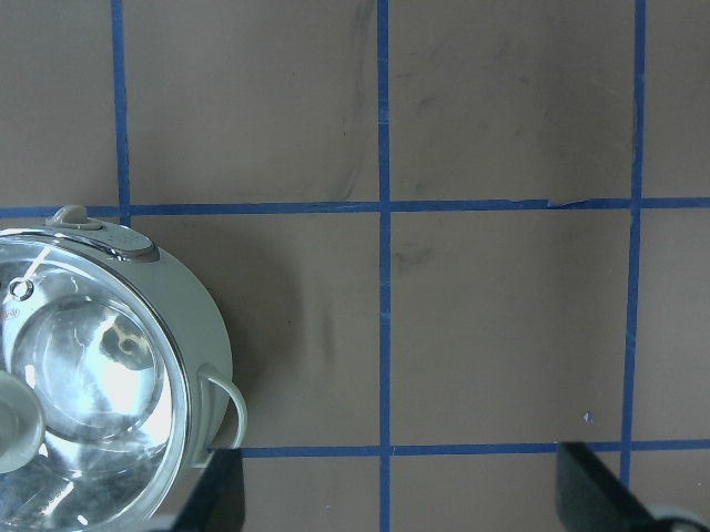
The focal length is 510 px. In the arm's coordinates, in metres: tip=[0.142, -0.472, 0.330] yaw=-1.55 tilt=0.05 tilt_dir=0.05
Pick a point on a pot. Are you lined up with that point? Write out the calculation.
Pot: at (117, 388)
Where the gripper would land: (372, 312)
Offset right in the image ~ -0.220 m
Offset up in the image ~ -0.052 m
Image right, in the arm's axes = (cos(yaw), sin(yaw)) = (cos(-1.55), sin(-1.55)) = (0.021, -1.000)
Image up, in the arm's axes = (-sin(yaw), cos(yaw)) = (1.000, 0.021)
Move = offset right * image right + offset up * image up = -0.220 * (0.021, -1.000) + (-0.052) * (1.000, 0.021) = (-0.057, 0.219) m
Target = tip + move = (0.142, -0.472) + (-0.057, 0.219) = (0.085, -0.253) m
Length of the move = sqrt((-0.057)**2 + 0.219**2) = 0.226 m
Lined up (within 0.02 m)? 0.226 >= 0.02, so no
